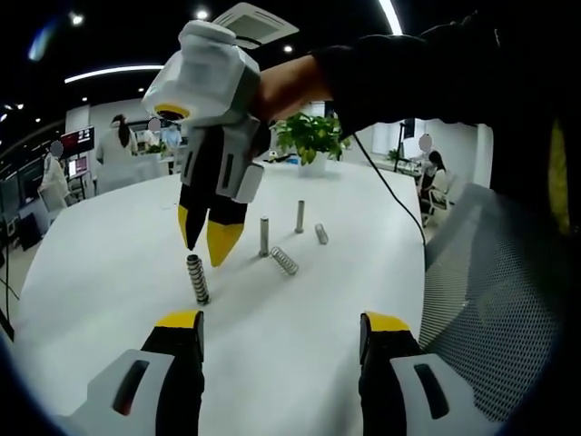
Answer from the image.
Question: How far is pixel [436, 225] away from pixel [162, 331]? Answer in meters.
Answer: 3.583 m

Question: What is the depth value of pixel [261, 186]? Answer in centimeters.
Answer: 67.5 cm

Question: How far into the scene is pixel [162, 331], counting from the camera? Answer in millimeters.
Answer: 69 mm

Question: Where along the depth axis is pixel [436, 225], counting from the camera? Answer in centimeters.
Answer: 253.7 cm

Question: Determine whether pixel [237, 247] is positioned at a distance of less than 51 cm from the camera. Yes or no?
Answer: yes

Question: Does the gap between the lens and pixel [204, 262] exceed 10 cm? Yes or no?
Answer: yes

